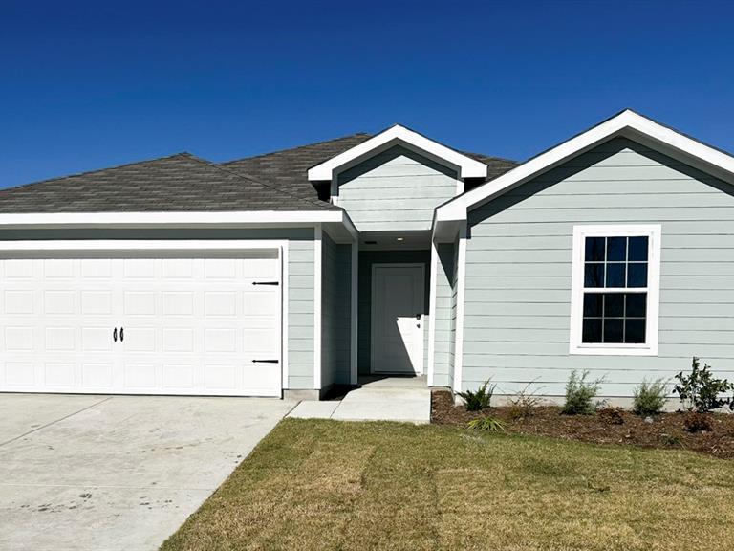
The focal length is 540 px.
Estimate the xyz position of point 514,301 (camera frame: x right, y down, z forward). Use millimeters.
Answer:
(2108, 376, 7823)

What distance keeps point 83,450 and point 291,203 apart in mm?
4320

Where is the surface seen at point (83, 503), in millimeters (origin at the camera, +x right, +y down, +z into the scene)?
(-2210, 1777, 4055)

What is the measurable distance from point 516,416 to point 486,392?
2.45 ft

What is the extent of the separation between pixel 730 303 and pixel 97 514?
7.96 metres

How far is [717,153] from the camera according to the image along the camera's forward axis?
734 cm

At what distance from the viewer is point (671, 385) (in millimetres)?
7594

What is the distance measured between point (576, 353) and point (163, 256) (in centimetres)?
627

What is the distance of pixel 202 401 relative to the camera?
25.8ft

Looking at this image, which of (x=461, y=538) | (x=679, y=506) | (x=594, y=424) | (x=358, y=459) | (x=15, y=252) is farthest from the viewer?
(x=15, y=252)

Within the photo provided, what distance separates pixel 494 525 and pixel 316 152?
980 cm

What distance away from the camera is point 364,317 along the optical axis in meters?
10.8

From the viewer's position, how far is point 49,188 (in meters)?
8.95

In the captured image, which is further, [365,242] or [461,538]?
[365,242]

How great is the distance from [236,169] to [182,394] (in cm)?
549

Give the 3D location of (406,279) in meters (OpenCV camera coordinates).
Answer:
(0.78, 0.08, 10.83)

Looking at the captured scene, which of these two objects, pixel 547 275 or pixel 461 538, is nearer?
pixel 461 538

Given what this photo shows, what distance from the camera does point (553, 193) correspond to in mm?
7752

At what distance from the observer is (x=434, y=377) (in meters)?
9.55

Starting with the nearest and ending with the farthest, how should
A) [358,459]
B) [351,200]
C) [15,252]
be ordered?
[358,459] < [15,252] < [351,200]

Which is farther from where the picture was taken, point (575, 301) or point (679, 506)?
point (575, 301)

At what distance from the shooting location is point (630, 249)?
7694 millimetres

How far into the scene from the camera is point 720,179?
24.9 feet
